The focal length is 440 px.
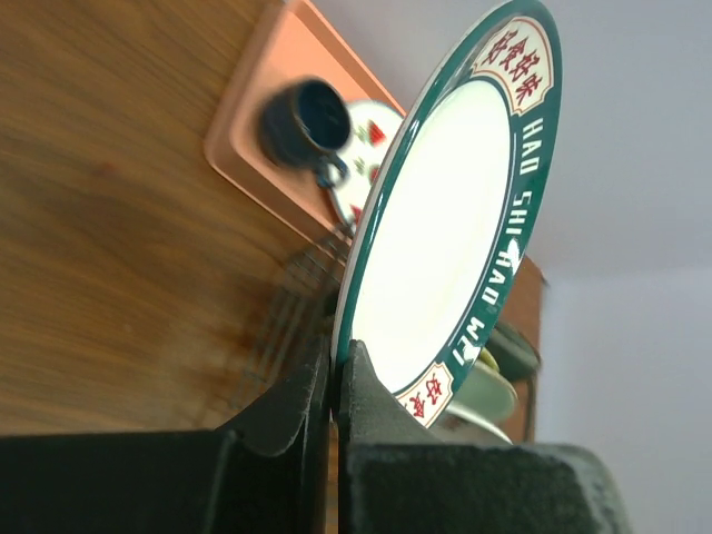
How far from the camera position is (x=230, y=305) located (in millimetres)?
398

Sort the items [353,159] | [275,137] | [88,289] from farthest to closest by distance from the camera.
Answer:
[353,159], [275,137], [88,289]

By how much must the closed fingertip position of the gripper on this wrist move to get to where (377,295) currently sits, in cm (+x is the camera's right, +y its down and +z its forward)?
(1.4, -1.4, 3.0)

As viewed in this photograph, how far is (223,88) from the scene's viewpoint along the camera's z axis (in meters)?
0.421

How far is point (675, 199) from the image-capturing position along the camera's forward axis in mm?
684

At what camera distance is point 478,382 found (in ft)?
1.195

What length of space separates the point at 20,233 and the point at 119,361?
11.1 cm

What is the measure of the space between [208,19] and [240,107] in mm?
106

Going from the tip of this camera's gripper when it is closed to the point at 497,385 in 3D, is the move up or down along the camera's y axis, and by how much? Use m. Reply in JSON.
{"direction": "down", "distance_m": 0.071}

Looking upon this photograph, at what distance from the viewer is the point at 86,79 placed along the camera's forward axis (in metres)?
0.331

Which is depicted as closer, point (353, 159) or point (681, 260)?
point (353, 159)

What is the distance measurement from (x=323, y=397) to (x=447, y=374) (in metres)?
0.173

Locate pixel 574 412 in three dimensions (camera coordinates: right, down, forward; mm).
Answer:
(435, 292, 886)

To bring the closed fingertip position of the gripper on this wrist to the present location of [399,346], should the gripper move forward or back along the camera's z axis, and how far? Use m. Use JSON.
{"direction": "forward", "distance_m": 0.062}

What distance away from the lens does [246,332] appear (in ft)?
1.336

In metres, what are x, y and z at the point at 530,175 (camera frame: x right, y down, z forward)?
(0.095, -0.054, 0.246)

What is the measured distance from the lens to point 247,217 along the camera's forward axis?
42.3 cm

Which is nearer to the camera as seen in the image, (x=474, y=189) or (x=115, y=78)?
(x=474, y=189)

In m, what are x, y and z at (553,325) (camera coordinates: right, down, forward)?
(0.438, 0.126, 0.993)

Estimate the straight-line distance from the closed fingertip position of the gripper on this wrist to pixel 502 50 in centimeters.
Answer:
12.8

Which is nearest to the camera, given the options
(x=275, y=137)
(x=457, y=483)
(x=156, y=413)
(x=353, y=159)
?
(x=457, y=483)

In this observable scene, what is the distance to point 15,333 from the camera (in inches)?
11.08

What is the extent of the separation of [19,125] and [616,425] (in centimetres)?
98.4

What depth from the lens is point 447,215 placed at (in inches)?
8.28

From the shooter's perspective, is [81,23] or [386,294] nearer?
[386,294]

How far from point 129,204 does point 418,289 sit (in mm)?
259

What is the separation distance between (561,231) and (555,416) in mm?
389
